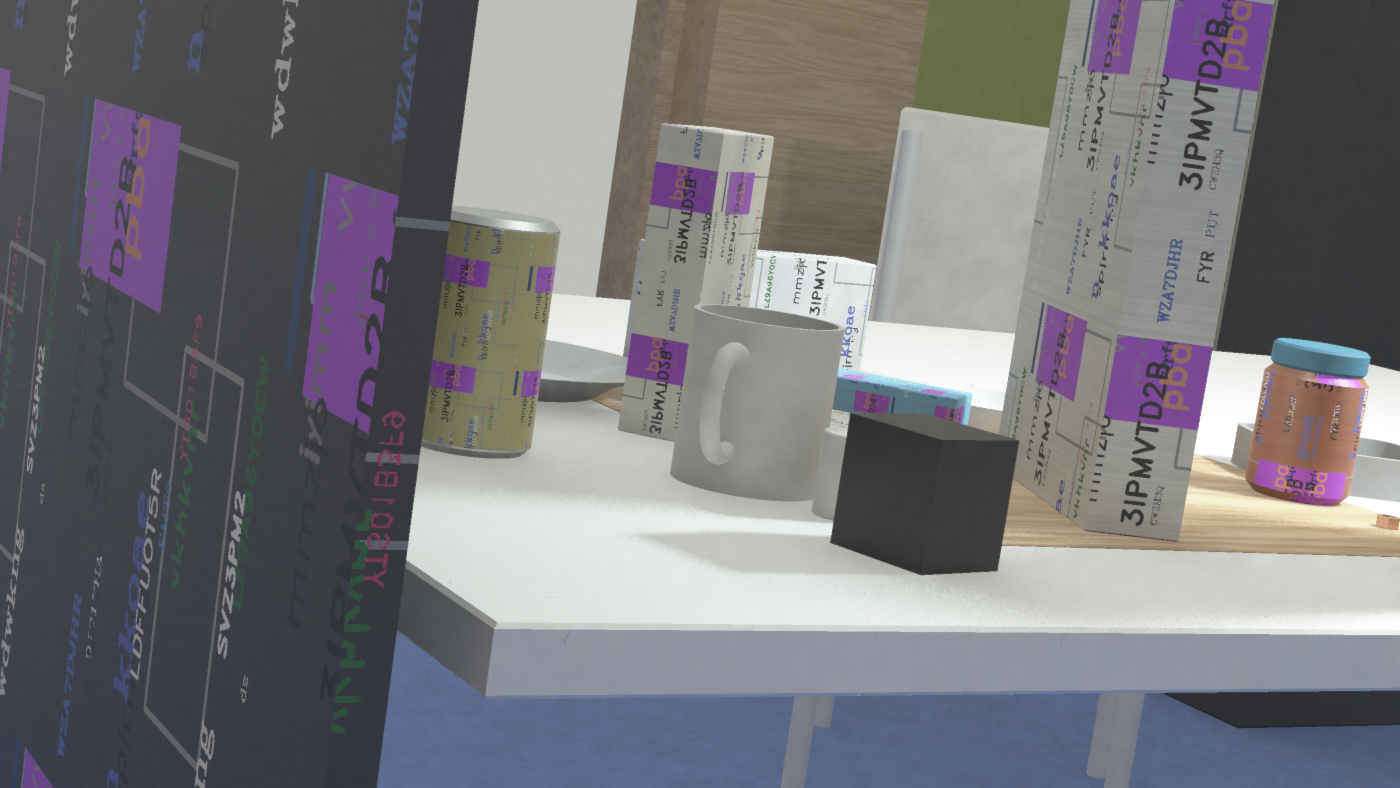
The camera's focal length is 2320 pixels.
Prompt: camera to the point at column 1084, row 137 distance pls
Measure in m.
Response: 1.30

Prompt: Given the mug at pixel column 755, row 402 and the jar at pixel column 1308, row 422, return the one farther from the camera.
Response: jar

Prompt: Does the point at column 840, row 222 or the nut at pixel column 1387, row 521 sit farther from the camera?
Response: point at column 840, row 222

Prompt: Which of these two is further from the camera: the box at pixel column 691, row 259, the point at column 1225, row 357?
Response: point at column 1225, row 357

